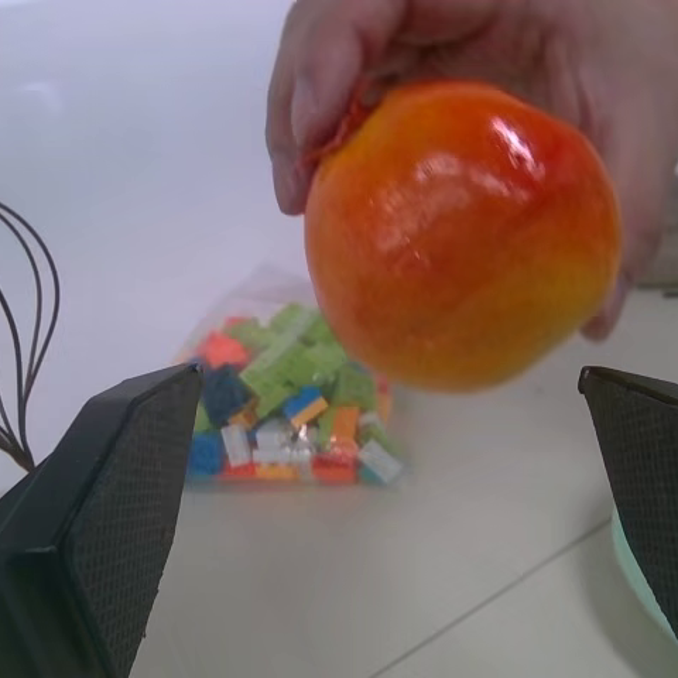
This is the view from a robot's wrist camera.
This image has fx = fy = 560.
the fruit at (462, 235), width
[cm]
Answer: ~6.3 centimeters
From this vantage point, how far off is the fruit at (462, 235), in cm?
Answer: ~10.0 centimeters
